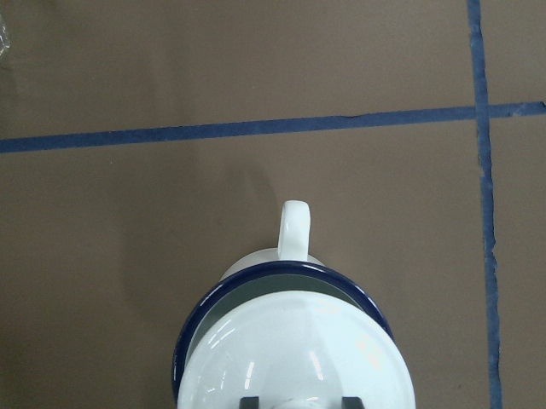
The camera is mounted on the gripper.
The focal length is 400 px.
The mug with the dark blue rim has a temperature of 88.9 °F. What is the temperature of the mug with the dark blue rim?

The mug's temperature is 88.9 °F.

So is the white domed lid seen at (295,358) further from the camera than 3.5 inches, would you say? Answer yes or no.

Yes

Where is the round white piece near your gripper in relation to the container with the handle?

The round white piece is over the opening of the container with the handle.

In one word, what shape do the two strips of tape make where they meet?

Cross

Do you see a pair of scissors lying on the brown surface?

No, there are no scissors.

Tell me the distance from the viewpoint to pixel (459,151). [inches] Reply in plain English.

Somewhere near 11.3 inches.

